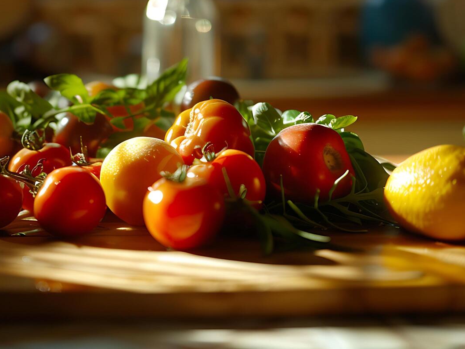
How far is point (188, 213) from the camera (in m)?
0.62
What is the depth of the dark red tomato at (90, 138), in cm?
82.9
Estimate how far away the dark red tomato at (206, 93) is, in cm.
87.5
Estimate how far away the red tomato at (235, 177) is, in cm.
67.1
